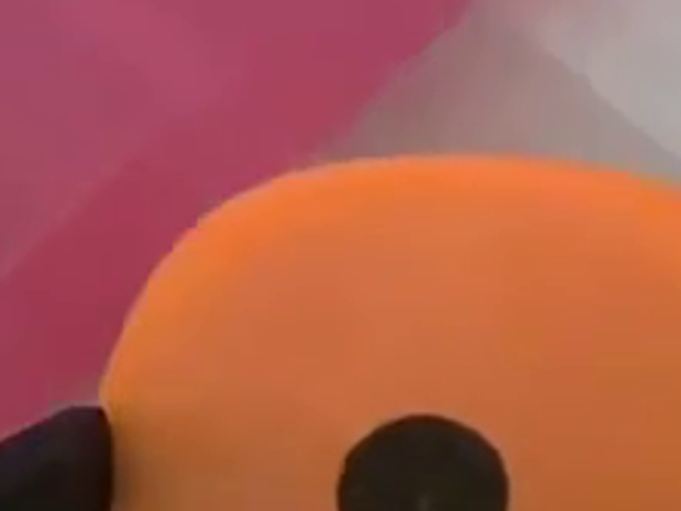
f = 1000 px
Prompt: Please verify whether the lens is less than 0.056 m from the orange die at (473, 475). (Y/N)
Response: N

Prompt: What's the depth of the surface at (454, 327) in this frame?
Response: 0.120 m

Prompt: What's the depth to the surface at (183, 41)?
Response: 0.210 m

Prompt: Work out how far the surface at (288, 454) is from the camera's viewpoint.
Response: 0.117 m

Prompt: Compare the surface at (405, 395) with the surface at (346, 1): which one is closer to the camera?
Response: the surface at (405, 395)

Prompt: When you look at this photo, can you tell me which of the two, the surface at (137, 47) or the surface at (574, 404), is positioned farther away from the camera that took it?
Response: the surface at (137, 47)

Prompt: What distance is there between the surface at (574, 404) and the surface at (405, 395)?
Response: 0.020 m

